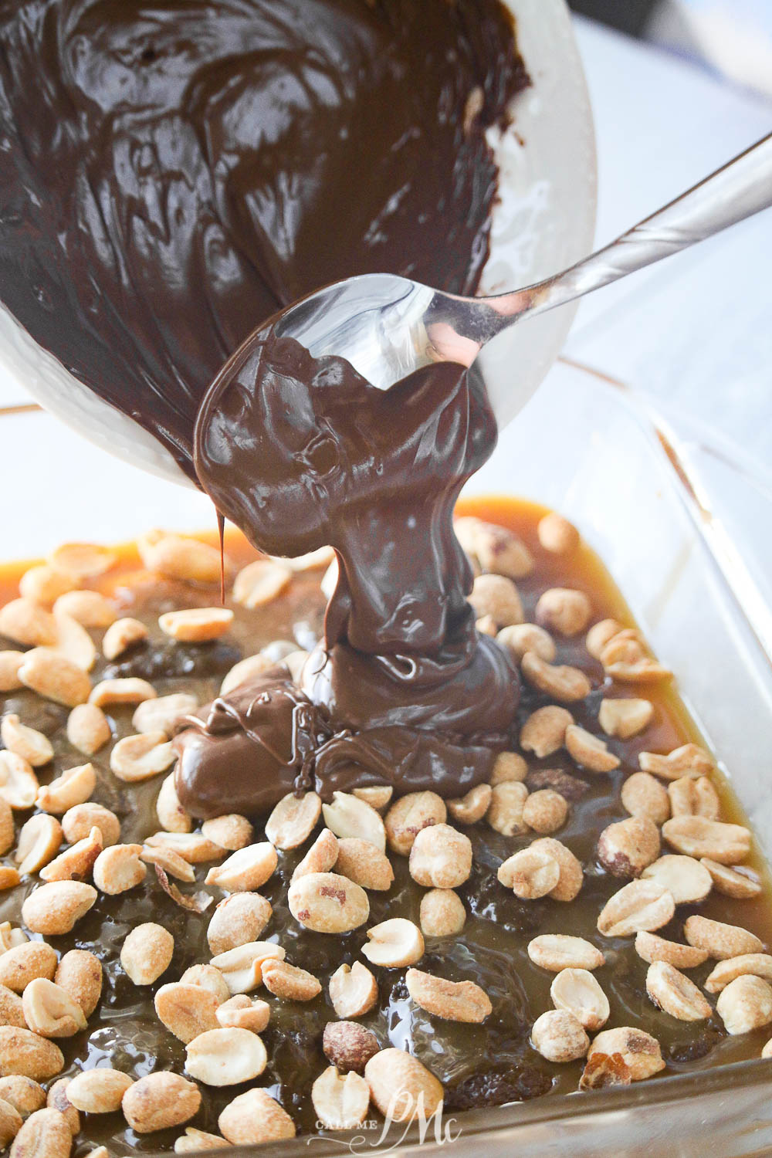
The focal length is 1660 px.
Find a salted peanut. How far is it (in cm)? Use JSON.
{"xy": [707, 838], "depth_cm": 28.2}
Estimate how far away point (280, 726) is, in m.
0.286
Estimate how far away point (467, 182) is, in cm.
28.2
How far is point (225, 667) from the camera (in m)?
0.314
